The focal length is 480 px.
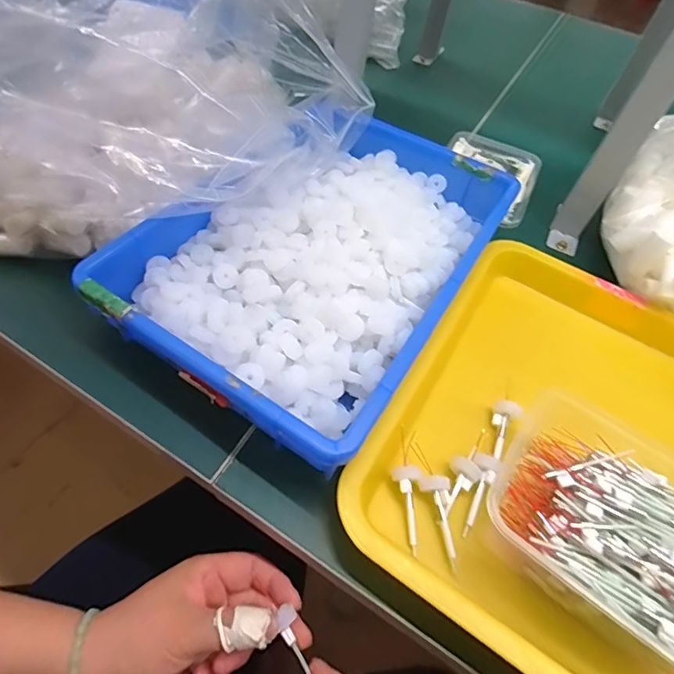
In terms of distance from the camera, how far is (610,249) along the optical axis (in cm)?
47.3

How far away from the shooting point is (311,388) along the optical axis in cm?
35.1

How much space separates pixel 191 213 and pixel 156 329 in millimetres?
133

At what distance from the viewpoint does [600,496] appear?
318 mm

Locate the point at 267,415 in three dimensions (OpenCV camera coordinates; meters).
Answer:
(-0.045, 0.047, 0.307)

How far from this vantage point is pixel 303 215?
425 mm

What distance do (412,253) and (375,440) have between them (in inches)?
6.61

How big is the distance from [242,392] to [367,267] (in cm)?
15.4

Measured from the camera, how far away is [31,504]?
99.3 centimetres

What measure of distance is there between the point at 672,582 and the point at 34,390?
3.787 ft

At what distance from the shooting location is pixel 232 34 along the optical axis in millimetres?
432

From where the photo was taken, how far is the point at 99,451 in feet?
3.427

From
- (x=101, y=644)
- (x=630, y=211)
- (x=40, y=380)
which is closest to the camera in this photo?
(x=101, y=644)

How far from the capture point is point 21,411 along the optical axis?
3.410 ft

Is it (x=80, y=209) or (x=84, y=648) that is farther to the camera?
(x=80, y=209)

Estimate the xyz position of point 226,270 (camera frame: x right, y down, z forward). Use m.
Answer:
(-0.094, -0.057, 0.394)

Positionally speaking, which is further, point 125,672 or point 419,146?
point 419,146

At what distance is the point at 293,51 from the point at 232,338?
29.6 centimetres

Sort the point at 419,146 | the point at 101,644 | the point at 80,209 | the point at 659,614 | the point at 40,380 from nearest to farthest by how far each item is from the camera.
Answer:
the point at 659,614 → the point at 101,644 → the point at 80,209 → the point at 419,146 → the point at 40,380

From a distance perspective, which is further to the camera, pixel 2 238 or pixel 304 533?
pixel 2 238

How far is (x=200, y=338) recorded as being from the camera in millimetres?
343

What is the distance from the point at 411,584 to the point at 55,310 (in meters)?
0.338

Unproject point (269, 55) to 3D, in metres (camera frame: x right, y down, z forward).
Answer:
(-0.067, -0.278, 0.439)
